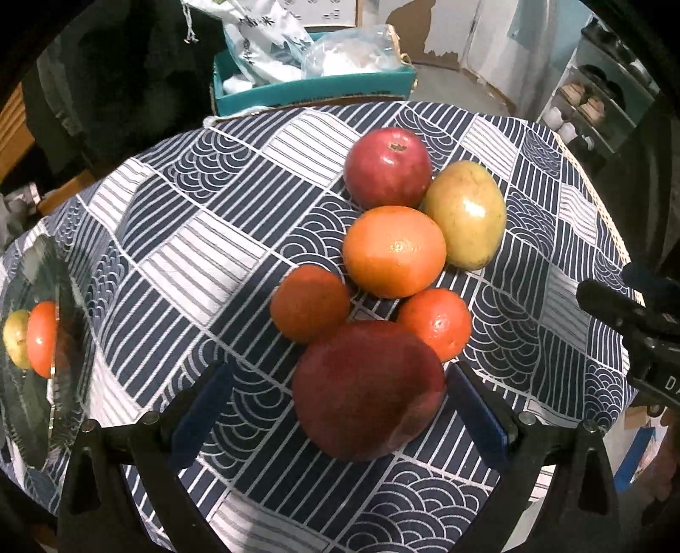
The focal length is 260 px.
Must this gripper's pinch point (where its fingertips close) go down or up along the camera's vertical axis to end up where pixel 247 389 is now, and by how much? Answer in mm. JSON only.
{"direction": "down", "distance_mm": 29}

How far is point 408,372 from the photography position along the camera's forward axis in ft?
0.333

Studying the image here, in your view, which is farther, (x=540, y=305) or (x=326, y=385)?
(x=540, y=305)

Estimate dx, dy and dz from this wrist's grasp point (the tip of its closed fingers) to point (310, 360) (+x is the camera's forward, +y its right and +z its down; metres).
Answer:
(-0.019, -0.012, -0.002)

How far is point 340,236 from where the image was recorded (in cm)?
19.8

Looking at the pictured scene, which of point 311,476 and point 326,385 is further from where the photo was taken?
point 311,476

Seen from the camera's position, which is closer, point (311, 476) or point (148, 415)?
point (148, 415)

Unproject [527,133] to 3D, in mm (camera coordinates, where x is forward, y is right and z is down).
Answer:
(254, 274, -222)

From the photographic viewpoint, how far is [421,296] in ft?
0.488

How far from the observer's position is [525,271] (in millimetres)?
195

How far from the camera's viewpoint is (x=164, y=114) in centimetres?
40.4

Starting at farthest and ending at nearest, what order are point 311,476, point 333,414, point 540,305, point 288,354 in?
point 540,305 → point 288,354 → point 311,476 → point 333,414

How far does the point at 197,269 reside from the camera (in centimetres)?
16.9

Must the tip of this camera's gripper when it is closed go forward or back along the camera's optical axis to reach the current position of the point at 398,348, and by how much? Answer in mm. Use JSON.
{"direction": "back", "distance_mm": 23}

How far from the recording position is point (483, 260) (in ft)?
0.539

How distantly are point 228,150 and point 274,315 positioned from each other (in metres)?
0.174

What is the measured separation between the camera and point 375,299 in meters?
0.179

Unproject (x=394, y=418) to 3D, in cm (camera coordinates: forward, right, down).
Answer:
(9.4, 2.3, 5.3)

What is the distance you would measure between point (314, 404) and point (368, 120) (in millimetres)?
253

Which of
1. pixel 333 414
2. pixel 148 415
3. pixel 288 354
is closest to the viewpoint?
pixel 148 415

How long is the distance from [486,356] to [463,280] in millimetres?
63

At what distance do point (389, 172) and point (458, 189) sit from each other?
0.048 m

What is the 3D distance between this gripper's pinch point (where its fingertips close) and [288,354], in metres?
0.045

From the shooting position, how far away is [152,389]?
12.8cm

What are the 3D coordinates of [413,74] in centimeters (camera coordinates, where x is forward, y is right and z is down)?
(33.9, 13.5, -38.2)

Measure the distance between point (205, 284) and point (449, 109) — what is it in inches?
12.78

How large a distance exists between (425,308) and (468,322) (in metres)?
0.031
